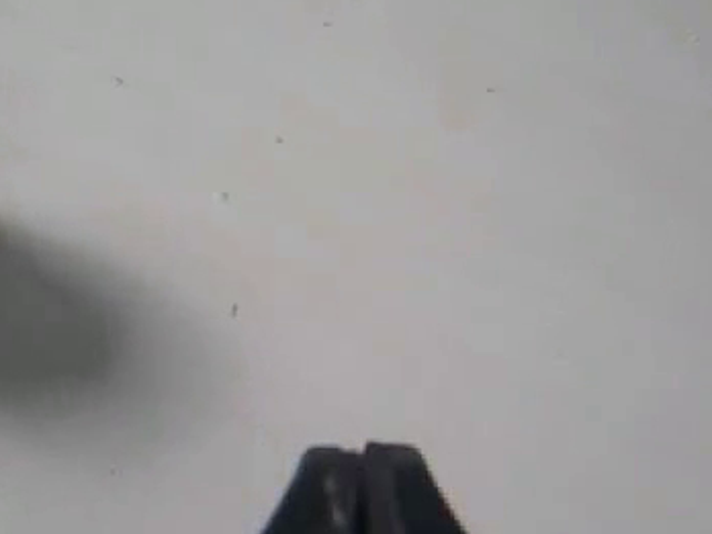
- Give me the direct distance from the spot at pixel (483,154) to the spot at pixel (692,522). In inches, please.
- about 7.2 inches
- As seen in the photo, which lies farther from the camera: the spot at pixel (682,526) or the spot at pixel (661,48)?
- the spot at pixel (661,48)
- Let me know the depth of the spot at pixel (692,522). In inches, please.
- about 15.5 inches
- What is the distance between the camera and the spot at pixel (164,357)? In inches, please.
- about 14.2 inches
